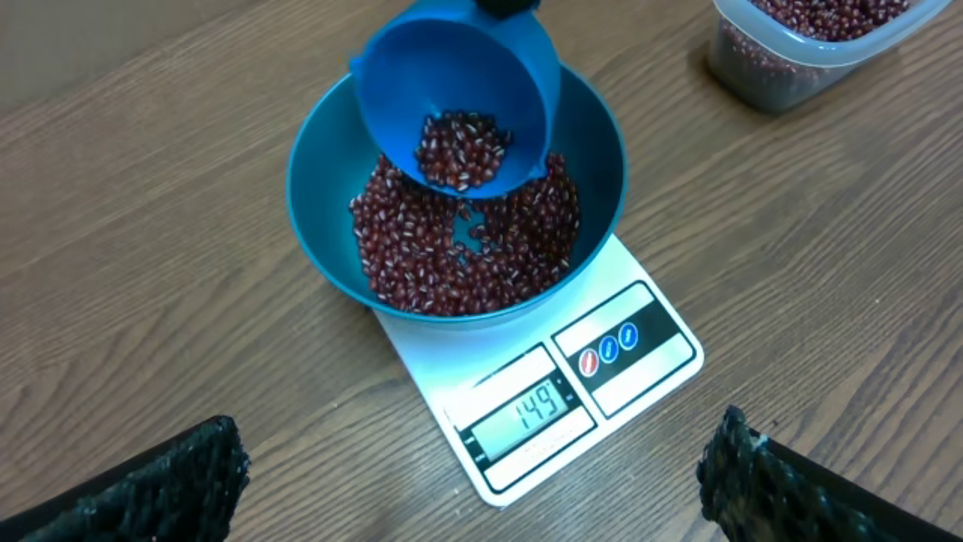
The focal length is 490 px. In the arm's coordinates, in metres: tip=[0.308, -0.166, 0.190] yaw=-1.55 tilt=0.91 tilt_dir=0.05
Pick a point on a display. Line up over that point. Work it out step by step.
Display: at (536, 407)
Where the gripper would land: (494, 486)
Error right in the image ~ 0.024 m
Error up in the image ~ 0.042 m
Image right, in the arm's axes = (cos(yaw), sin(yaw)) = (cos(-1.55), sin(-1.55)) = (0.021, -1.000)
Image up, in the arm's axes = (-sin(yaw), cos(yaw)) = (1.000, 0.021)
Move = error right * image right + error up * image up = 0.024 * (0.021, -1.000) + 0.042 * (1.000, 0.021) = (0.043, -0.023) m
New position = tip + move = (0.308, -0.166) + (0.043, -0.023) = (0.351, -0.189) m
Length of the move = sqrt(0.043**2 + (-0.023)**2) = 0.049 m
Already lined up (within 0.02 m)? 0.049 >= 0.02, so no
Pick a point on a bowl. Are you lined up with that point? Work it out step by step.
Bowl: at (336, 151)
Where the gripper would land: (494, 486)
Error right in the image ~ -0.086 m
Error up in the image ~ 0.170 m
Image right, in the arm's axes = (cos(yaw), sin(yaw)) = (cos(-1.55), sin(-1.55)) = (0.021, -1.000)
Image up, in the arm's axes = (-sin(yaw), cos(yaw)) = (1.000, 0.021)
Move = error right * image right + error up * image up = -0.086 * (0.021, -1.000) + 0.170 * (1.000, 0.021) = (0.168, 0.090) m
New position = tip + move = (0.308, -0.166) + (0.168, 0.090) = (0.476, -0.076) m
Length of the move = sqrt(0.168**2 + 0.090**2) = 0.191 m
Lined up (within 0.02 m)? 0.191 >= 0.02, so no
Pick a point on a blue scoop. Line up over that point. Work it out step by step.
Blue scoop: at (453, 59)
Where the gripper would land: (494, 486)
Error right in the image ~ -0.013 m
Error up in the image ~ 0.152 m
Image right, in the arm's axes = (cos(yaw), sin(yaw)) = (cos(-1.55), sin(-1.55)) = (0.021, -1.000)
Image up, in the arm's axes = (-sin(yaw), cos(yaw)) = (1.000, 0.021)
Move = error right * image right + error up * image up = -0.013 * (0.021, -1.000) + 0.152 * (1.000, 0.021) = (0.152, 0.016) m
New position = tip + move = (0.308, -0.166) + (0.152, 0.016) = (0.460, -0.150) m
Length of the move = sqrt(0.152**2 + 0.016**2) = 0.153 m
Already lined up (within 0.02 m)? 0.153 >= 0.02, so no
